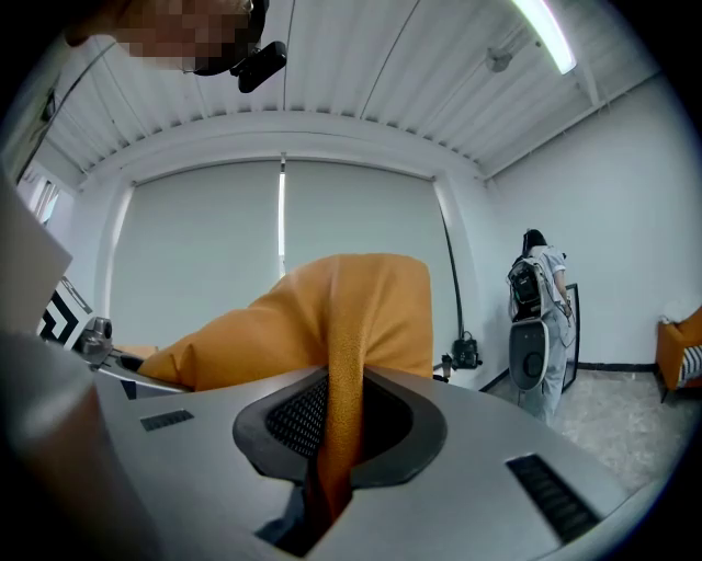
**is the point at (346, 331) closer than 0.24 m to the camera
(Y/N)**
Y

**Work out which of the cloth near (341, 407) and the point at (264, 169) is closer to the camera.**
The cloth near (341, 407) is closer.

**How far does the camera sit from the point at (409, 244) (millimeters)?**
About 1445 mm.

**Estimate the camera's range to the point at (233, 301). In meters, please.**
Around 1.010 m.

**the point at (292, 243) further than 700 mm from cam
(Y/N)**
Y

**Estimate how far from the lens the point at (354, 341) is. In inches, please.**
About 4.0 in.

